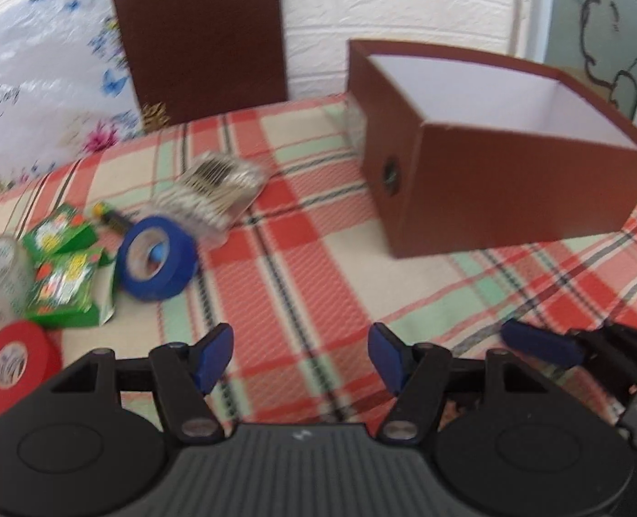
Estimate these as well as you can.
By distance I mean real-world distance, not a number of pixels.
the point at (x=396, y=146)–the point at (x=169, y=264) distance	15.6 centimeters
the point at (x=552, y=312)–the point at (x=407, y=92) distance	24.8 centimeters
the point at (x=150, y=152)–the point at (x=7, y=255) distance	20.1 centimeters
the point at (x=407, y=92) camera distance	31.2 centimeters
